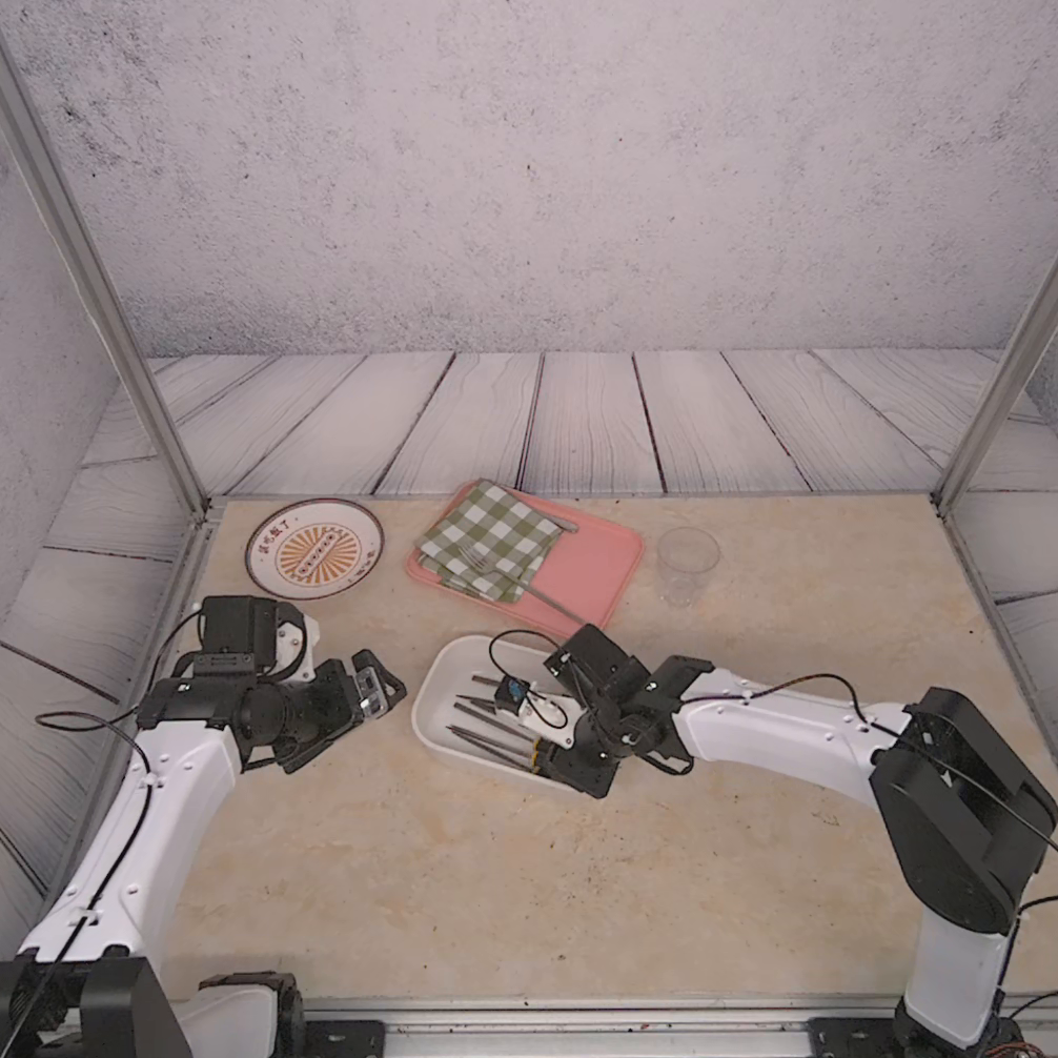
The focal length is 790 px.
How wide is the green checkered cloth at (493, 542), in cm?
18.6
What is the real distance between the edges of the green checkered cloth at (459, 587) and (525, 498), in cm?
17.6
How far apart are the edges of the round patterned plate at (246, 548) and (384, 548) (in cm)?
20.2
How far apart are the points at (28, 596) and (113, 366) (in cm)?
35.4
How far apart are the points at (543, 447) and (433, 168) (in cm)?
42.7
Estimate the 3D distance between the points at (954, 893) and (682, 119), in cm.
78.3
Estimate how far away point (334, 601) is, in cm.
110.5
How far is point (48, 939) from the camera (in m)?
0.421
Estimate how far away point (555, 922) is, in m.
0.837
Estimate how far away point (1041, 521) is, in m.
1.059
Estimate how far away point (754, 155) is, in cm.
88.7
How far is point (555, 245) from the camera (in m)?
0.969
